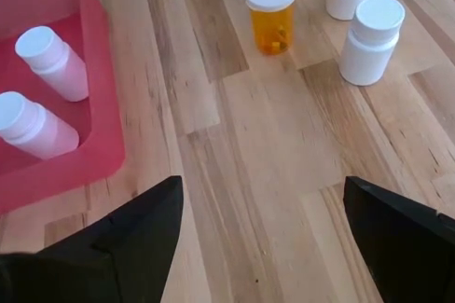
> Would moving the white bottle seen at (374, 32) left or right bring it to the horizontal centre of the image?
Left
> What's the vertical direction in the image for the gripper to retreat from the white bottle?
Down
